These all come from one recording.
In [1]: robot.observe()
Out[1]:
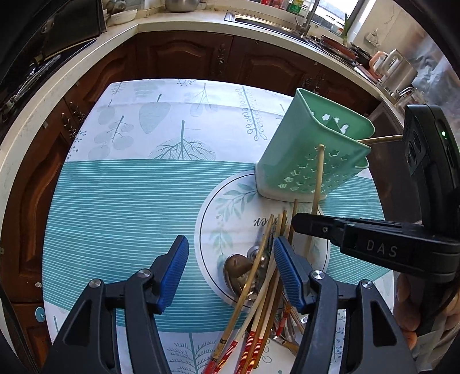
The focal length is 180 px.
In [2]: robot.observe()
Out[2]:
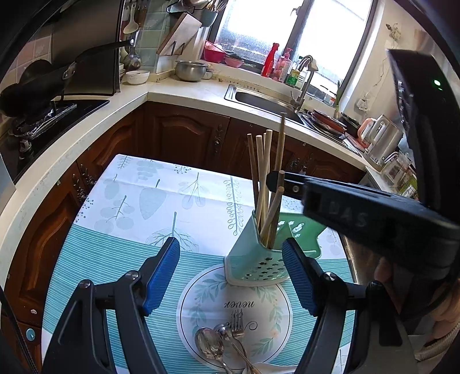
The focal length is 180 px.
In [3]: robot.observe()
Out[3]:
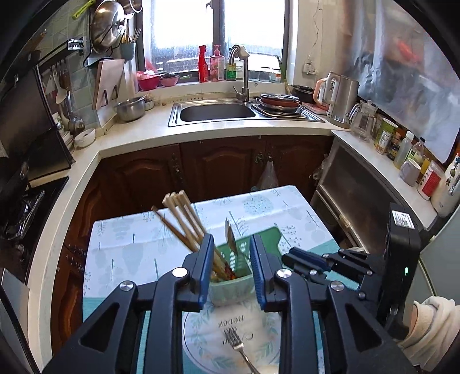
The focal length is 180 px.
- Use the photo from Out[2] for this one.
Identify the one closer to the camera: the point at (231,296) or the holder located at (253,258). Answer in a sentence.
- The holder located at (253,258) is nearer the lens.
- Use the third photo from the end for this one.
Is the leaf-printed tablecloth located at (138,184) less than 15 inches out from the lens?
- Yes
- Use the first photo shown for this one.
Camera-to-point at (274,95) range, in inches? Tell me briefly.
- Approximately 13.8 inches.
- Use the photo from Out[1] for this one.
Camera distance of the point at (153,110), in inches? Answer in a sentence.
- I'd estimate 10.2 inches.
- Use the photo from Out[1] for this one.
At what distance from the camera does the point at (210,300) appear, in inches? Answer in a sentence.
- It's 6.6 inches away.
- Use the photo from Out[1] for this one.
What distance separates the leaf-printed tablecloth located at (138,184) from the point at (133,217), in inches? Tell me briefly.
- Close to 1.7 inches.
